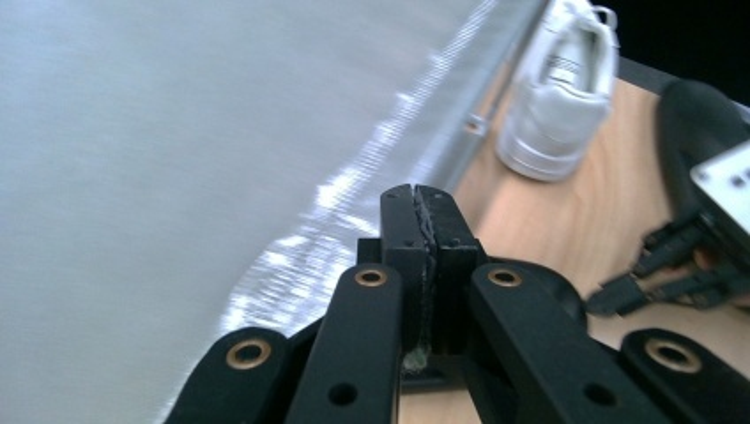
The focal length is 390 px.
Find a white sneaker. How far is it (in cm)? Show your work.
Location: (542, 110)
Endpoints: (515, 77), (609, 102)
Apparent span = √((609 − 515)² + (102 − 77)²) = 97 px
Actual span ≈ 8.4 cm
Distance from the camera = focal length × actual span / apparent span = 390 × 8.4 / 97 = 33.8 cm
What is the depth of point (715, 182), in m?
0.211
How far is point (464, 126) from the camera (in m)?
0.160
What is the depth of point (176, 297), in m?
0.128
